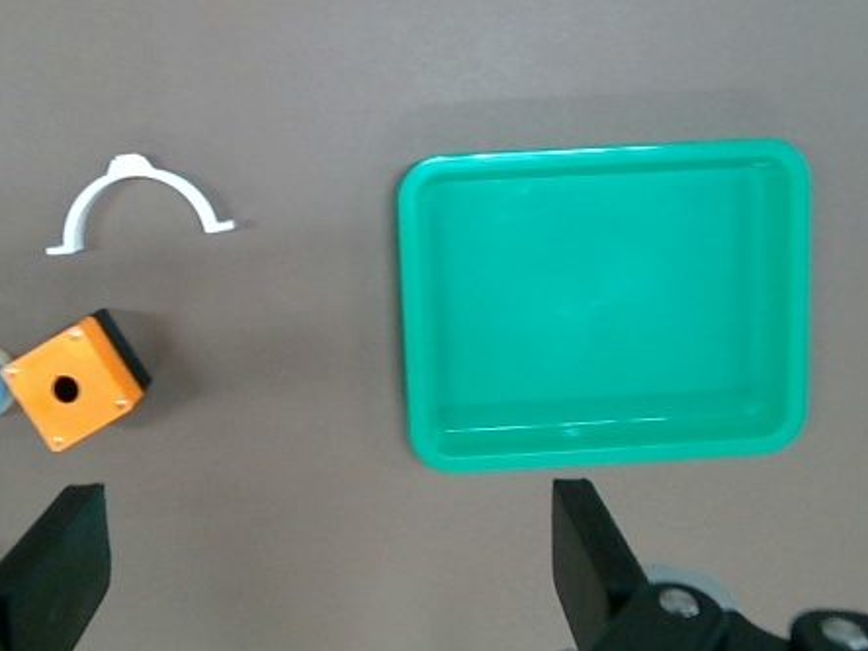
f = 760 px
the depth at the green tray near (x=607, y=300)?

I'd estimate 63.3 cm.

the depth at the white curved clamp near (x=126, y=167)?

I'd estimate 60.3 cm.

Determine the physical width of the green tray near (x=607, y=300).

About 32.5 cm, judging by the image.

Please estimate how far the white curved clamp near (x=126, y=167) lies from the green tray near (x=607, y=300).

That's roughly 40.9 cm.

